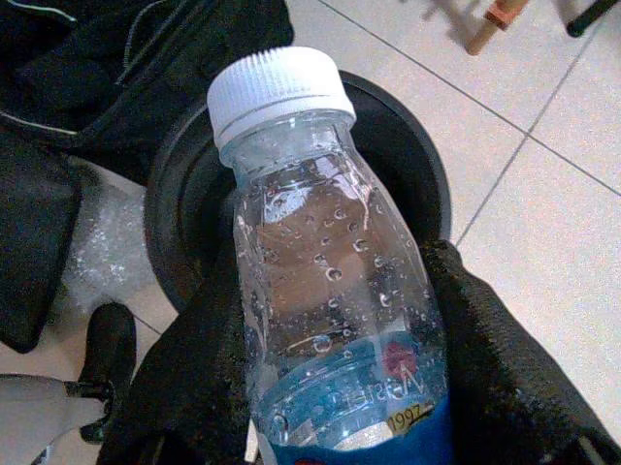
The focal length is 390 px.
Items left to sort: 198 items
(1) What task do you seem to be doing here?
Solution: I seem to be holding a plastic bottle over a black bin, perhaps to drop it in.
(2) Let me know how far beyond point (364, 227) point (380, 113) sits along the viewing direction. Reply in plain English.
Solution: Point (380, 113) is more remote from the camera than point (364, 227) by 273 mm.
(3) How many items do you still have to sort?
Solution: 198 items
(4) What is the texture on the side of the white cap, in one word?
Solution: Ridged
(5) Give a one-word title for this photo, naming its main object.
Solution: Bottle
